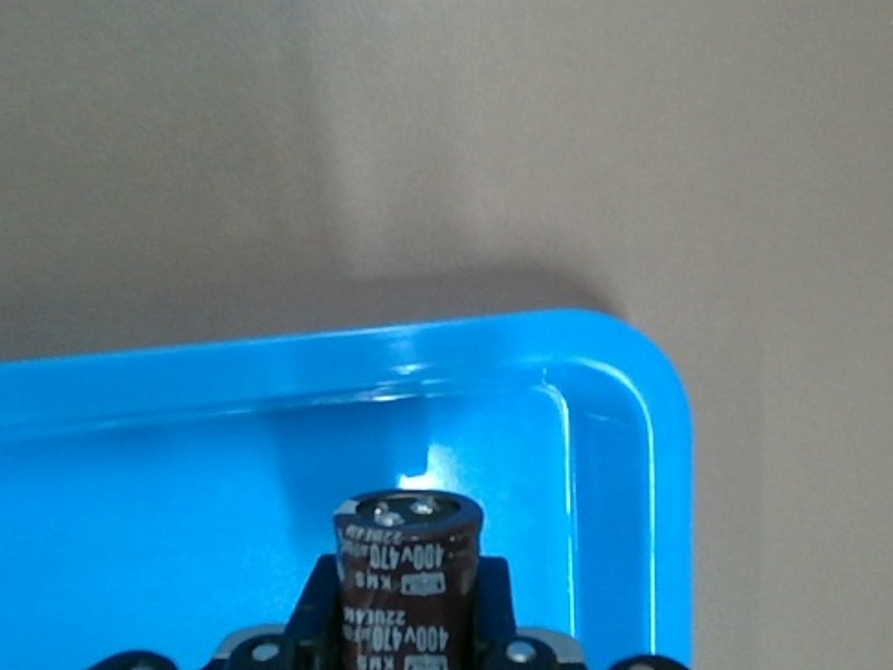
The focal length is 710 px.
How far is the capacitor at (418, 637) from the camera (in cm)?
13.4
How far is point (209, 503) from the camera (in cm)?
19.4
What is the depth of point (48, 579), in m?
0.190
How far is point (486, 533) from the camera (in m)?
0.212
